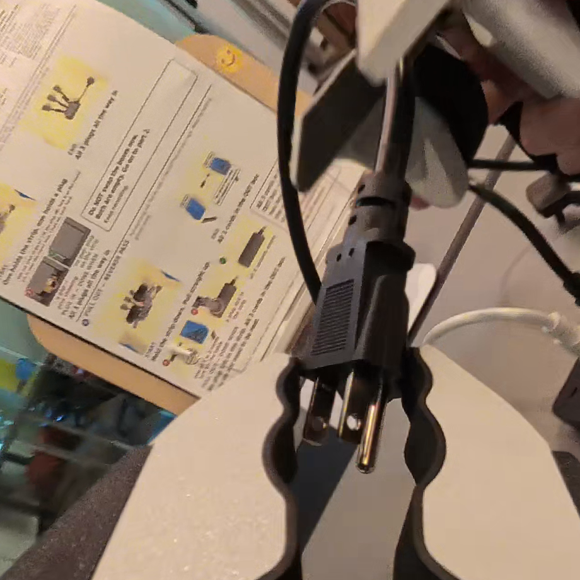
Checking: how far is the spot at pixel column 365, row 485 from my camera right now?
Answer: 0.493 meters
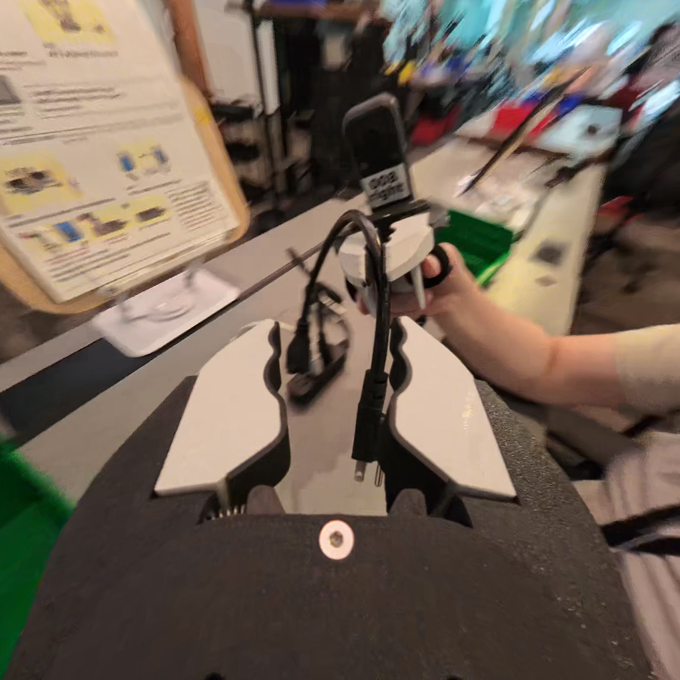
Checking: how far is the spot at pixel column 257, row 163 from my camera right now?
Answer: 3.174 meters
